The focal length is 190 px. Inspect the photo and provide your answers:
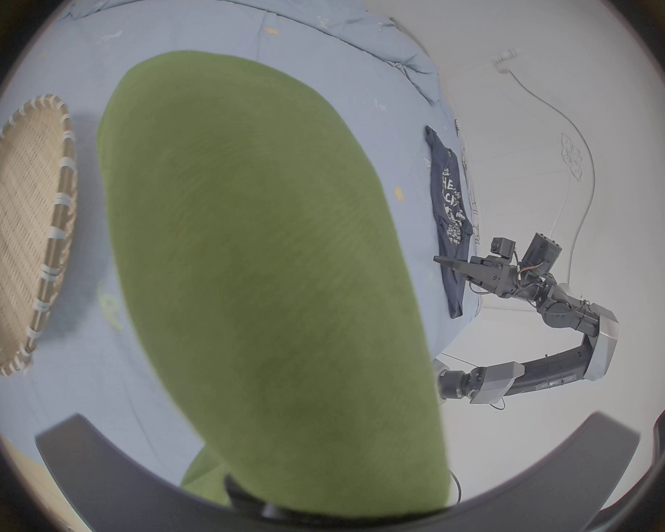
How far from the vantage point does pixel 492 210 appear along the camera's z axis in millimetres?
701

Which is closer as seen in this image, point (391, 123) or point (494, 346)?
point (391, 123)

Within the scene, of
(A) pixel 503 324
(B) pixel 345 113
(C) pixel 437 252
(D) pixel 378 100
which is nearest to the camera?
(B) pixel 345 113

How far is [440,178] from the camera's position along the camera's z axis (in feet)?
1.66

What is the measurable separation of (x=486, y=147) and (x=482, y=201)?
0.29m

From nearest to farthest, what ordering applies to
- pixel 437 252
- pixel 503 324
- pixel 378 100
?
pixel 378 100 < pixel 437 252 < pixel 503 324

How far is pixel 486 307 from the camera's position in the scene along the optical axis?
0.76m

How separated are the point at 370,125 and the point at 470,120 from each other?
91.2 cm

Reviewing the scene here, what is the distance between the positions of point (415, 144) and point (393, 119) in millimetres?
105

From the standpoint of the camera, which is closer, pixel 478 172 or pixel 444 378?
pixel 444 378

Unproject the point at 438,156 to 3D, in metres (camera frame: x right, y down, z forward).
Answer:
(0.341, -0.356, 0.503)

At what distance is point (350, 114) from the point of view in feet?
1.02

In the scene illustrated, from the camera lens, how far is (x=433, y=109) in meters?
0.60

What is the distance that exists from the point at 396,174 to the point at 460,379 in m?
0.54

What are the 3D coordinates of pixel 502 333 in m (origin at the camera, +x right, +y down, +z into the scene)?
(0.854, 0.339, 0.699)

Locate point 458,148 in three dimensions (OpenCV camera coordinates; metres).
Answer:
(0.641, -0.604, 0.747)

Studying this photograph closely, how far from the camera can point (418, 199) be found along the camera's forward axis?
444 mm

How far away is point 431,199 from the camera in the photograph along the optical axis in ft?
1.61

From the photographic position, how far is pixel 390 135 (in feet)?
1.27

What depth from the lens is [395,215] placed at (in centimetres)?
37.9

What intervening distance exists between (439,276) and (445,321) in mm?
161

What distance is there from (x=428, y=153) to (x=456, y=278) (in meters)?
0.42

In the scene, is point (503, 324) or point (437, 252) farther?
point (503, 324)
